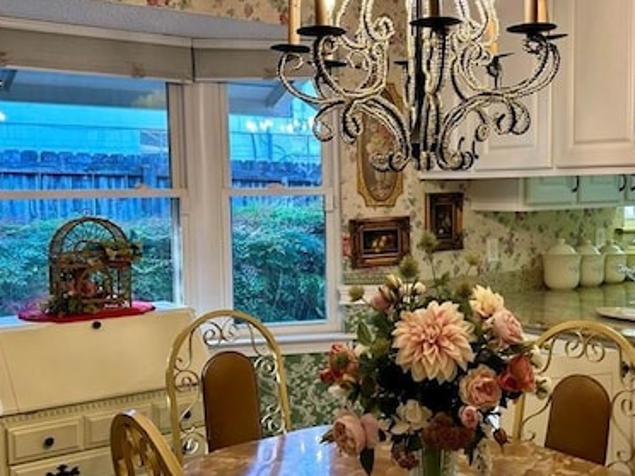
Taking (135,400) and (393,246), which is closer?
(135,400)

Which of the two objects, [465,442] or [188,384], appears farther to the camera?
[188,384]

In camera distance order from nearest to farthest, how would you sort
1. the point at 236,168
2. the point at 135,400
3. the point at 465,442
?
the point at 465,442
the point at 135,400
the point at 236,168

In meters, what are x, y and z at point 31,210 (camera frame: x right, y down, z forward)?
(-1.06, -0.10, 3.02)

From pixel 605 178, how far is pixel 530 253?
20.3 inches

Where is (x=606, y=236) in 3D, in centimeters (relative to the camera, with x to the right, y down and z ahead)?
(153, -1, 394)

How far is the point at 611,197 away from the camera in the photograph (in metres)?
3.51

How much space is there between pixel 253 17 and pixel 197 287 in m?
1.12

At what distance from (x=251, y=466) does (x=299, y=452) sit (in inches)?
5.7

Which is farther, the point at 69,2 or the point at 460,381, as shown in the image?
the point at 69,2

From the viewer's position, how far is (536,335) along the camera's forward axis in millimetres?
2890

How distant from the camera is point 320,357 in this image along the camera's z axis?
10.9 ft

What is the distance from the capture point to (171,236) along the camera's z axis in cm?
328

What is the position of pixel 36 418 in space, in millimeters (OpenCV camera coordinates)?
(-870, 567, 2501)

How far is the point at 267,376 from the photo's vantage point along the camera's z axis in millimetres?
3230

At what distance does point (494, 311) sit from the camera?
1.42m

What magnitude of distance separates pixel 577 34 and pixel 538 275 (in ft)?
4.31

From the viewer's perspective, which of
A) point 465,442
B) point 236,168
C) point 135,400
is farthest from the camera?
point 236,168

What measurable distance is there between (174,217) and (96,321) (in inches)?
27.2

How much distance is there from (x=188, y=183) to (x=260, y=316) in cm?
64

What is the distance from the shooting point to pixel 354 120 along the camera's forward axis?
6.74 feet

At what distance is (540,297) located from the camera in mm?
3446

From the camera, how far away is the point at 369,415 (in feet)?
4.66
